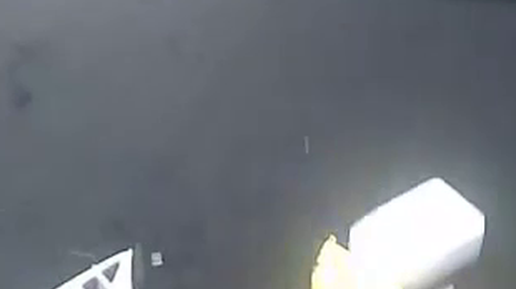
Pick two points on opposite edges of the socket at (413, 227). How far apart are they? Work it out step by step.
Physical size ≈ 3.5 cm
Edges: (395, 198), (445, 278)
Apparent size = √((445 - 395)² + (278 - 198)²) = 94 px
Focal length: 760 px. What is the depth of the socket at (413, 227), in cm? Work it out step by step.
Distance = focal length × physical size / apparent size = 760 × 3.5 / 94 = 28.3 cm
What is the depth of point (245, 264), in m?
0.301
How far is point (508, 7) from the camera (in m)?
0.421
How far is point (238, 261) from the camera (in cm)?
30.2
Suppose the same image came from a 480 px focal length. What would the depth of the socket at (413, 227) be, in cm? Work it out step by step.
Distance = focal length × physical size / apparent size = 480 × 3.5 / 94 = 17.9 cm
